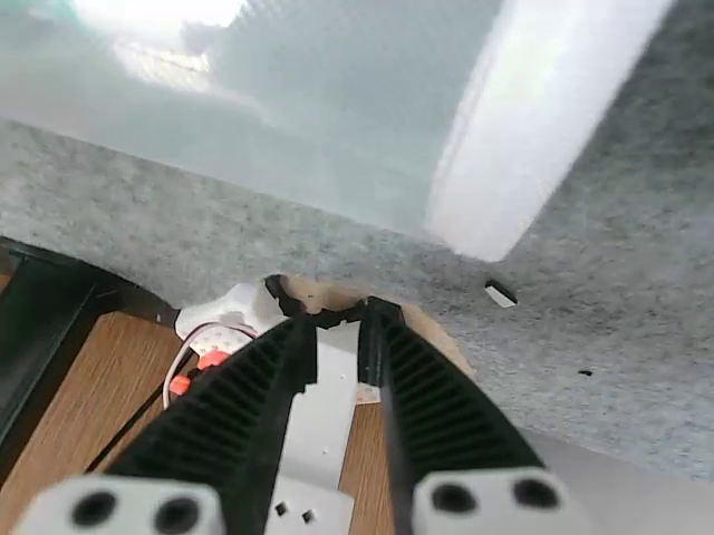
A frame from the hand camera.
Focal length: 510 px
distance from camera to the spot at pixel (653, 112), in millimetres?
Roughly 112 millimetres from the viewpoint.
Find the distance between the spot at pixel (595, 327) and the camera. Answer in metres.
Depth: 0.183 metres.
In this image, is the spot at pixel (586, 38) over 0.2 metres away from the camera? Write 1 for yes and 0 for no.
0
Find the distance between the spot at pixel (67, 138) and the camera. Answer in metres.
Roughly 0.160 metres.
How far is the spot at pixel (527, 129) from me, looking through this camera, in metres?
Roughly 0.122 metres from the viewpoint.
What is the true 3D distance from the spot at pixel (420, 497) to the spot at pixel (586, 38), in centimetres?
Estimated: 9.2 centimetres.
